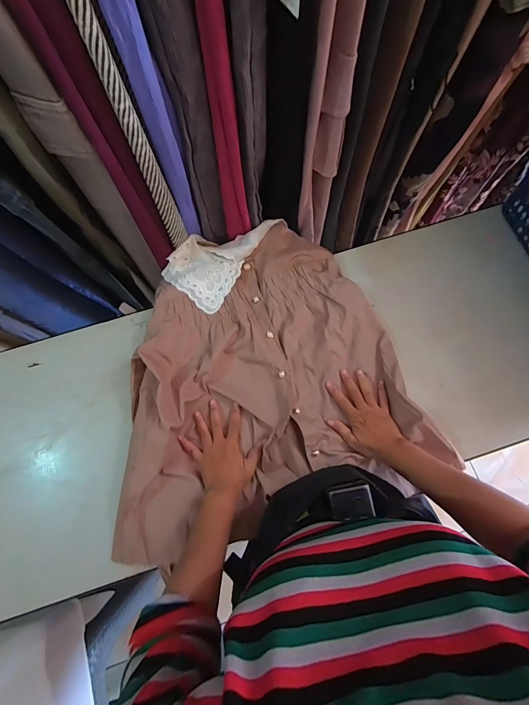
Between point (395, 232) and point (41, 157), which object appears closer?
point (41, 157)

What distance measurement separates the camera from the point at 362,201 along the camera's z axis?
0.625 meters

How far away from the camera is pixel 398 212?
0.727m

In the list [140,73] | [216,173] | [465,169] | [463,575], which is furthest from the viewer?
[465,169]

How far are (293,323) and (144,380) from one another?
288 millimetres

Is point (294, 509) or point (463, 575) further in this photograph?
point (294, 509)

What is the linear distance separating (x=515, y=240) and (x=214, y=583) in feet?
2.647

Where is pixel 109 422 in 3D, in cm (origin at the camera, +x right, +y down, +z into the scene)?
(-28.1, 12.6, 57.6)

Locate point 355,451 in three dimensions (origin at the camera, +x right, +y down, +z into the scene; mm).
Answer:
(153, 168, 538)

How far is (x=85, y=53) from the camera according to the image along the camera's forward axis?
1.003 ft

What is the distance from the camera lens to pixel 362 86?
0.411m

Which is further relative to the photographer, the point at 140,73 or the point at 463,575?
the point at 140,73

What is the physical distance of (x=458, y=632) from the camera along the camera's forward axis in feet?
0.723

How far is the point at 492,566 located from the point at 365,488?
5.94 inches

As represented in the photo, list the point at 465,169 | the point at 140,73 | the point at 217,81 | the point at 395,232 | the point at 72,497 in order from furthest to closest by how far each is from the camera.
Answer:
1. the point at 395,232
2. the point at 465,169
3. the point at 72,497
4. the point at 217,81
5. the point at 140,73

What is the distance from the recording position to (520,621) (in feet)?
0.698

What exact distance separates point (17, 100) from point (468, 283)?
2.554 ft

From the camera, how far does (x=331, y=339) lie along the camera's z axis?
1.887ft

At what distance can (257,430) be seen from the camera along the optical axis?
1.854 feet

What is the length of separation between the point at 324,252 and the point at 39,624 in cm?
90.0

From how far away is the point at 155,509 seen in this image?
514 millimetres

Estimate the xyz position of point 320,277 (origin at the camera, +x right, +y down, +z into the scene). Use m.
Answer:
(0.105, -0.141, 0.599)

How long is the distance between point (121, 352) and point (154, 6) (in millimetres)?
472
